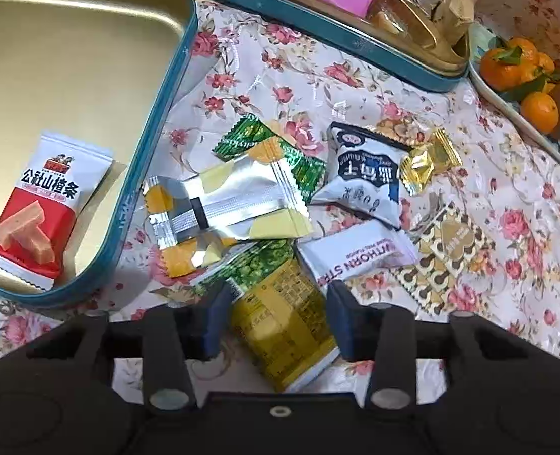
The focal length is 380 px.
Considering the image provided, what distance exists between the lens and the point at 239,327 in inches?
6.29

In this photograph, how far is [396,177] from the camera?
200 millimetres

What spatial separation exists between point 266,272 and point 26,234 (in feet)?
0.381

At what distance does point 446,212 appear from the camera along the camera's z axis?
208mm

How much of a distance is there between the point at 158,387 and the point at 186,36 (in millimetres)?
181

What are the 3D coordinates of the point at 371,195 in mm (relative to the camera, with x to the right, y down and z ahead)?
(49, -16, 194)

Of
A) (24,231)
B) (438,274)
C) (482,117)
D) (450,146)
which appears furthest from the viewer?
(482,117)

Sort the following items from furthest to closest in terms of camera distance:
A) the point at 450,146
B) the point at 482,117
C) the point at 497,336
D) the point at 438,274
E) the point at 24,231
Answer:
1. the point at 482,117
2. the point at 450,146
3. the point at 438,274
4. the point at 24,231
5. the point at 497,336

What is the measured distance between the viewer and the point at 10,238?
147 mm

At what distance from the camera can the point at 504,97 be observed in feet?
0.927

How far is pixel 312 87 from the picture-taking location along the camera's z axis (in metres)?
0.227

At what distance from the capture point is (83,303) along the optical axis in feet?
0.511

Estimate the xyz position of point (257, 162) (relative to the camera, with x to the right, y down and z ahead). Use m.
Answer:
(-0.011, -0.032, 0.183)

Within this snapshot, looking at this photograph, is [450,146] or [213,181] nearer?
[213,181]

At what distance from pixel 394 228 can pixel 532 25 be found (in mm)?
325

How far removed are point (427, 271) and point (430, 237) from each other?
20 millimetres

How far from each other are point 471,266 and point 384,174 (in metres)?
0.089

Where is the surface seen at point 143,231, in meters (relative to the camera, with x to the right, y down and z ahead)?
(-0.068, 0.002, 0.178)

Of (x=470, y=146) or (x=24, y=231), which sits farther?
(x=470, y=146)

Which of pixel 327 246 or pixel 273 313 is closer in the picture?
pixel 273 313

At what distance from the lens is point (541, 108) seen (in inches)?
10.43

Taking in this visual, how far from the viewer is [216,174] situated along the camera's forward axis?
17.8cm

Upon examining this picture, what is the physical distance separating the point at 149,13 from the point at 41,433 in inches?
10.00
